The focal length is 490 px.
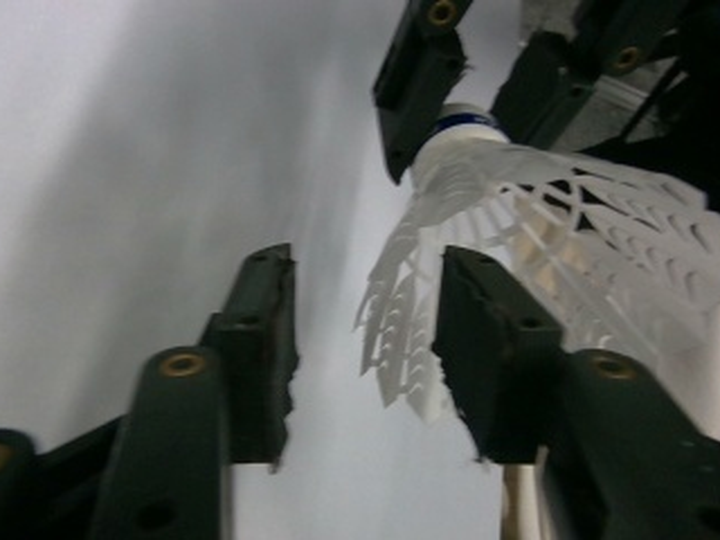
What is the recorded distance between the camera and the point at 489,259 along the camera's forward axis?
3.86 inches

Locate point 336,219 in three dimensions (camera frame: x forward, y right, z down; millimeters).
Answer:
(214, -11, -22)

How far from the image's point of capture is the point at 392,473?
0.608 ft

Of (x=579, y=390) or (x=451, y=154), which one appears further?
(x=451, y=154)

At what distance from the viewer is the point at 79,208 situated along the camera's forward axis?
0.18m

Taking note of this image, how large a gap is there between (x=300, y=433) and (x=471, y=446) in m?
0.07

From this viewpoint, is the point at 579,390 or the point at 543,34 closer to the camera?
the point at 579,390

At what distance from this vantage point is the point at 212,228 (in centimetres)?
19.3

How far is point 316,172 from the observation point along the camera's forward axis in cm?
21.9

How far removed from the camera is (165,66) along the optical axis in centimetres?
21.1

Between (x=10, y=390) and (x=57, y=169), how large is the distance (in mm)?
83

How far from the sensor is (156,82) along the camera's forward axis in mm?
206

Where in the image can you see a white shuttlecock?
(532, 226)

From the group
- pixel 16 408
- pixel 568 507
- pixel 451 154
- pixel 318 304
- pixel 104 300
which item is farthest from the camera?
pixel 318 304

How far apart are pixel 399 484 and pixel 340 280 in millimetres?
82

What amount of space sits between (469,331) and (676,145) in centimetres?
36.2

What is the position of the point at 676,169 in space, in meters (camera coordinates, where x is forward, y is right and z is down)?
(0.352, 0.216, -0.069)

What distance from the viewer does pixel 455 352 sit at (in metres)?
0.10
